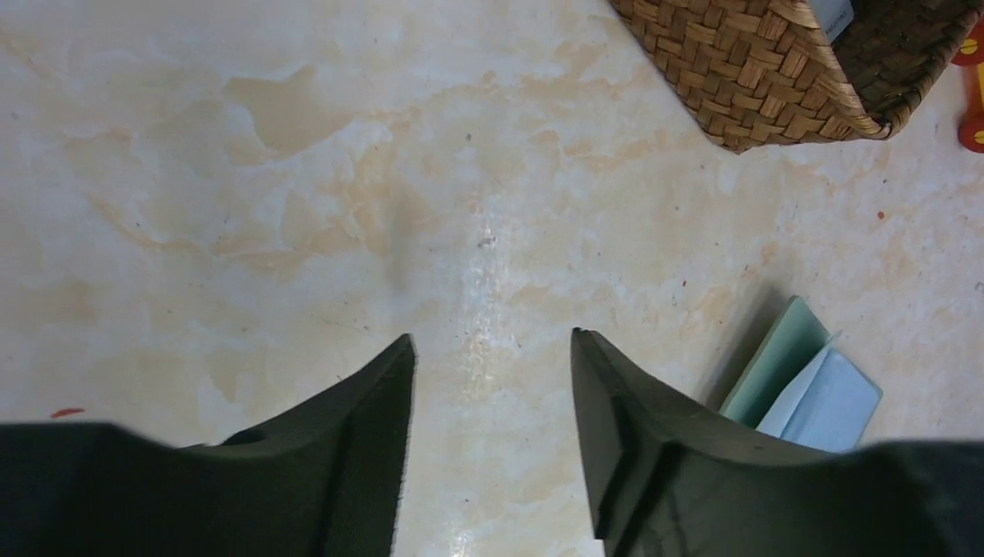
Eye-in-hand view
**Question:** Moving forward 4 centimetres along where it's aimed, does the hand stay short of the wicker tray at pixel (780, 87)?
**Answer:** yes

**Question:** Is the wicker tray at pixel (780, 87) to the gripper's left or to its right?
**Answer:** To center on the wicker tray at pixel (780, 87), the arm must translate right.

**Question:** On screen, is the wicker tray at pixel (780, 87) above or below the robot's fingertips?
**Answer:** In the image, the wicker tray at pixel (780, 87) is above the robot's fingertips.

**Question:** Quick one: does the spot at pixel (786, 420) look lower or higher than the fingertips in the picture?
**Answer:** The spot at pixel (786, 420) is lower in the picture.

